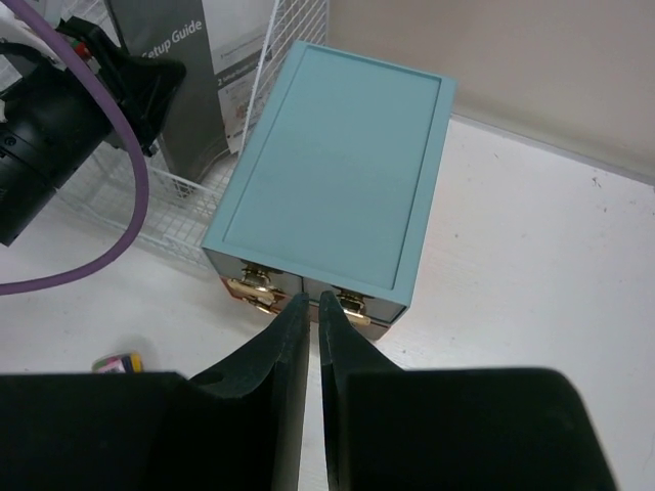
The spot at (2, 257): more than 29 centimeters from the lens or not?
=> Yes
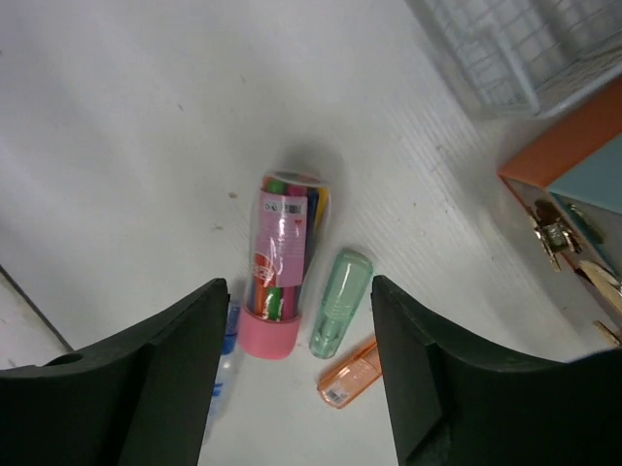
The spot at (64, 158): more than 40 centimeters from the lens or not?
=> No
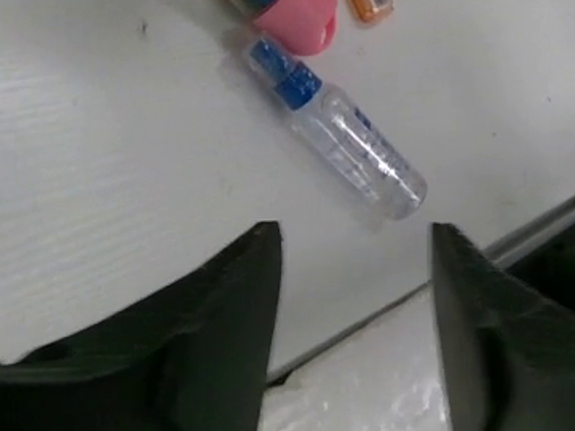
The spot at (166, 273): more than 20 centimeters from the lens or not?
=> Yes
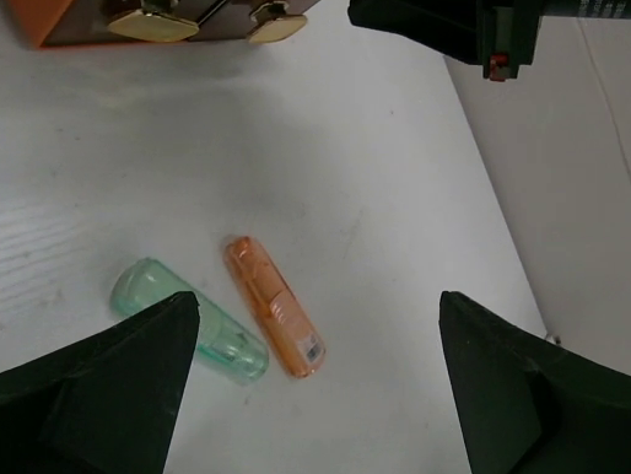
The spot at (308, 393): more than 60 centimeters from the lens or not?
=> No
